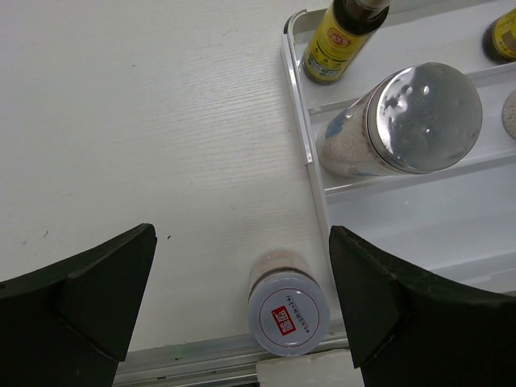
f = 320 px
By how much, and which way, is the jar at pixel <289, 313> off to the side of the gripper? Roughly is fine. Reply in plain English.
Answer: It's 33mm to the right.
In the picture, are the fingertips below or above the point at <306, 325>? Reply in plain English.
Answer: In the picture, the fingertips are above the point at <306, 325>.
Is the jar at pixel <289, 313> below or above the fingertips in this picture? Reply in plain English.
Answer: The jar at pixel <289, 313> appears below the fingertips in the picture.
